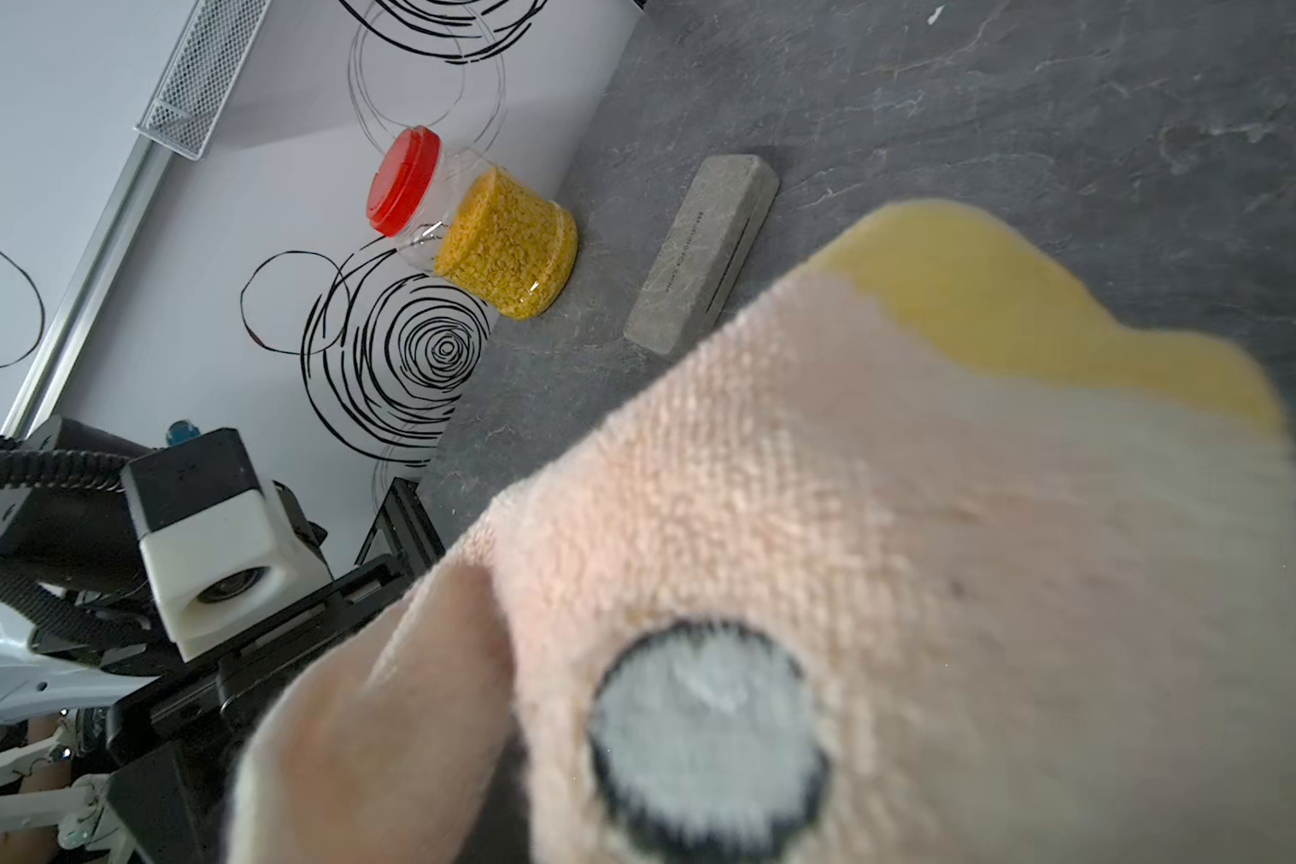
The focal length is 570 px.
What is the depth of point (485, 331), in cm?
81.9
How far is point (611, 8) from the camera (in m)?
0.793
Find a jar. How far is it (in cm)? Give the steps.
Position in the image: (466, 222)
Endpoints: (444, 277), (502, 168)
Size in the image = sqrt((502 - 444)^2 + (277 - 168)^2) = 123 px
True size ≈ 12.1 cm
Distance = focal length * true size / size in the image = 570 * 12.1 / 123 = 56.1 cm
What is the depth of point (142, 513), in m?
0.160
